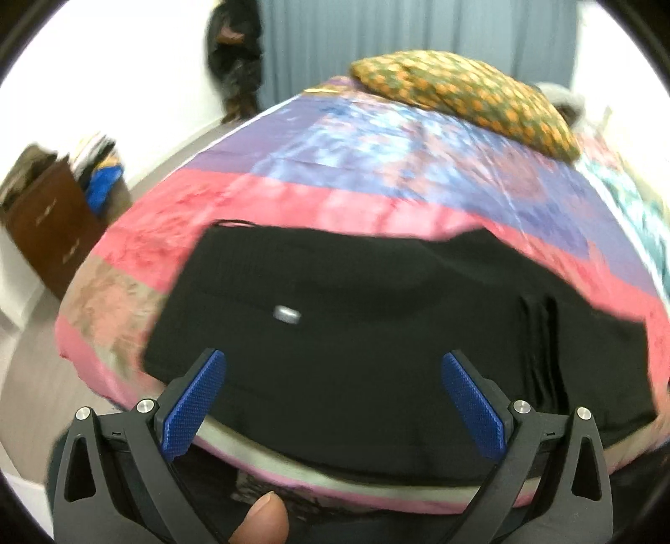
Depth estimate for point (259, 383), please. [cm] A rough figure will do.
About 16 cm from the camera.
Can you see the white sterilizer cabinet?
No.
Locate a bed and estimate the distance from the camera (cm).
(335, 188), 36 cm
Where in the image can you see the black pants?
(356, 335)
